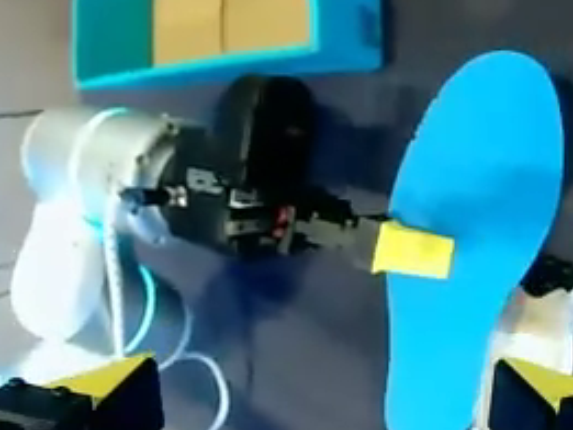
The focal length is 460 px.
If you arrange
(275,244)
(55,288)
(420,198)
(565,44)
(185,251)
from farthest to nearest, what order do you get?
(185,251)
(565,44)
(55,288)
(275,244)
(420,198)

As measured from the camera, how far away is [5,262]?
1.586 m

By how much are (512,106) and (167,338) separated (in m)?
0.350

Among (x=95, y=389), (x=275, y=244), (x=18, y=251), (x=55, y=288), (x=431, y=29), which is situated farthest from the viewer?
(x=18, y=251)

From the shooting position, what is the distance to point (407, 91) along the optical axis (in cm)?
45.3

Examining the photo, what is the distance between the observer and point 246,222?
9.45 inches

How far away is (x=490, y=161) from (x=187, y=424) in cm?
79.5

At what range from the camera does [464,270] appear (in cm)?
23.0

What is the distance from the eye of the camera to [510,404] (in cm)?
10.0

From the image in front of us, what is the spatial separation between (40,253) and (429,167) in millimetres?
301

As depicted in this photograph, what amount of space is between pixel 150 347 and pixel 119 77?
30.0 centimetres

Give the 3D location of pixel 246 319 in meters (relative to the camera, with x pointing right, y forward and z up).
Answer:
(-0.058, 0.653, -0.150)

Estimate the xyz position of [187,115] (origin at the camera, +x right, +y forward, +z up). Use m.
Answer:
(-0.141, 0.633, 0.140)

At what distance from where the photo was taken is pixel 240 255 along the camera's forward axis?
0.274m

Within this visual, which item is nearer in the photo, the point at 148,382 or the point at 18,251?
the point at 148,382

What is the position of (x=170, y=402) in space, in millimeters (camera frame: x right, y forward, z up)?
(-230, 828, -364)

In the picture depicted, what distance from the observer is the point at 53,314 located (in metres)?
0.320

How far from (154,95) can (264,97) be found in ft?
1.516

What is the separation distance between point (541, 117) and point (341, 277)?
14.48 inches

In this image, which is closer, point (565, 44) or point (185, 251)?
point (565, 44)

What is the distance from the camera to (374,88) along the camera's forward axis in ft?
1.551

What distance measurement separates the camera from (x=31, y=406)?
0.244 feet

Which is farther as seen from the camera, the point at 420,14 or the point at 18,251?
the point at 18,251
